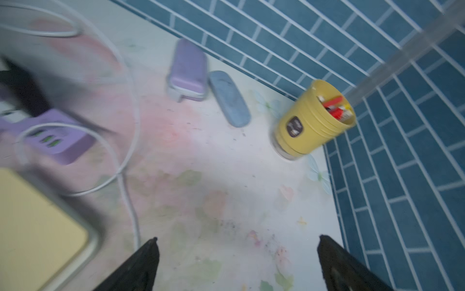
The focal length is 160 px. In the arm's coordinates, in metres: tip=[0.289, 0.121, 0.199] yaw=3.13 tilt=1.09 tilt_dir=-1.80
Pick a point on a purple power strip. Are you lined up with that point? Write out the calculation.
Purple power strip: at (63, 142)
Where the gripper would land if lowered straight down: (184, 257)
Offset right in the picture ~ -0.189 m
Offset up in the picture ~ 0.120 m
Picture right, in the arm's axes = (cos(yaw), sin(yaw)) = (cos(3.13), sin(3.13)) = (-1.000, 0.012)
Picture up, in the arm's axes = (-sin(yaw), cos(yaw)) = (-0.012, -1.000)
Move = offset right * picture right + offset up * picture up = -0.189 * (-1.000, 0.012) + 0.120 * (-0.012, -1.000) = (0.188, -0.122) m
Target = tip + move = (0.289, 0.121) + (0.188, -0.122) = (0.477, -0.001) m
Length of the move = sqrt(0.188**2 + (-0.122)**2) = 0.224 m
Lined up (within 0.02 m)? 0.224 >= 0.02, so no
